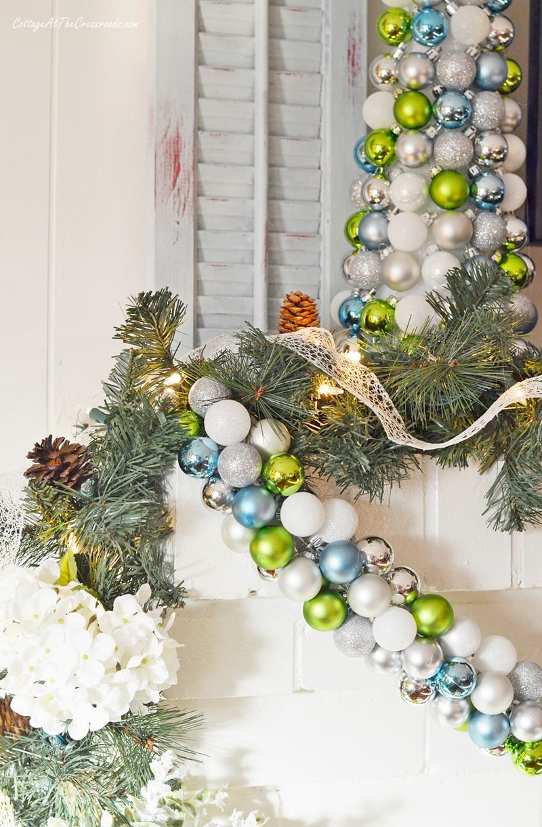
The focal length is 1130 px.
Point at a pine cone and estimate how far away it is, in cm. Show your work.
Position in the image: (59, 462)
Edges: (26, 456), (90, 467)
Size in the image = √((90 - 26)² + (467 - 456)²) = 65 px
True size ≈ 6.0 cm
Distance = focal length × true size / size in the image = 1130 × 6.0 / 65 = 104.3 cm
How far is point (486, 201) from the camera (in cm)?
122.1
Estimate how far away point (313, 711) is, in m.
1.104
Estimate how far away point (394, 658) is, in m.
1.025
